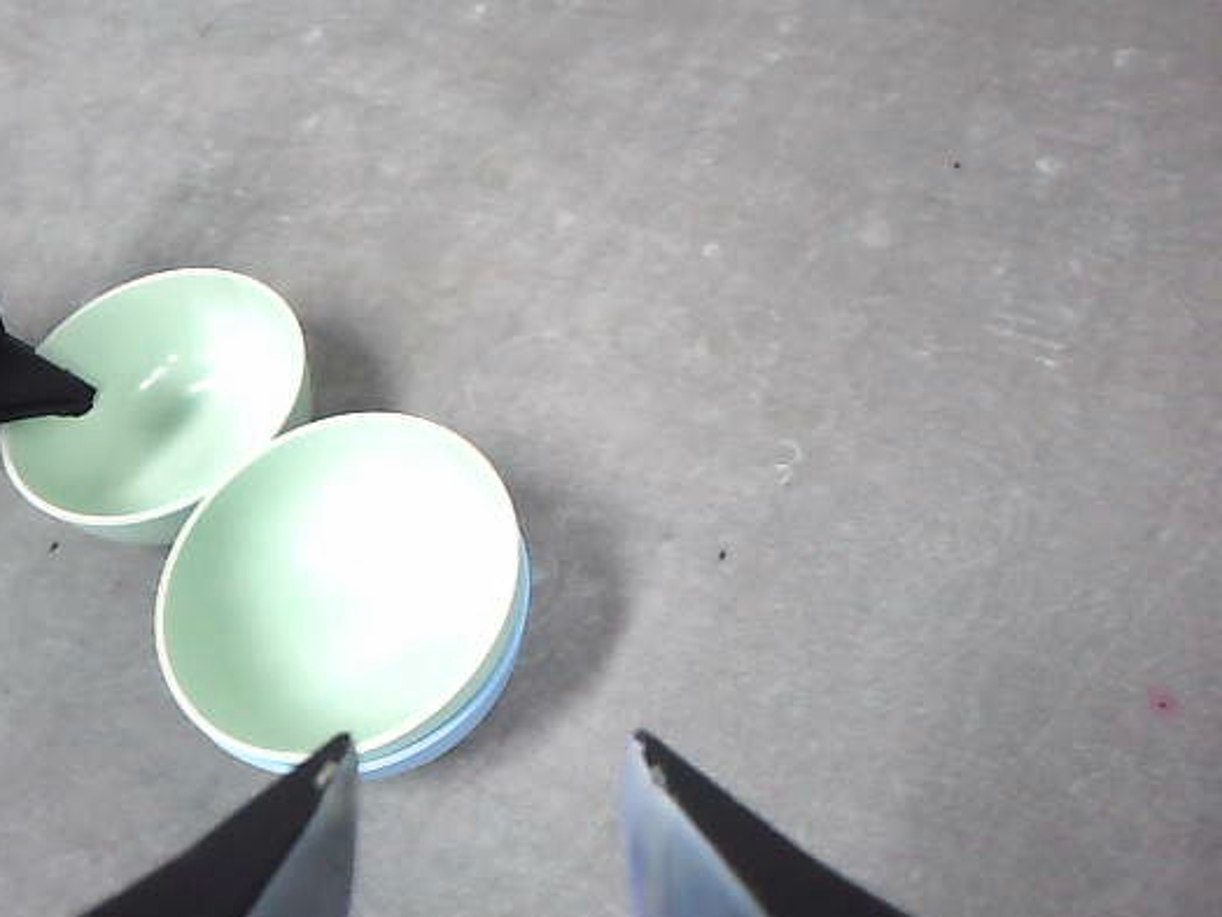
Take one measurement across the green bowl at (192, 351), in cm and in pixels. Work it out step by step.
Real span ~ 13.8 cm
Edge pixels: (35, 505), (272, 290)
Span in pixels = sqrt((272 - 35)**2 + (505 - 290)**2) = 320 px
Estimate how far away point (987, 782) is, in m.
0.363
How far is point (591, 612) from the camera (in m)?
0.422
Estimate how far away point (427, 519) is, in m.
0.413
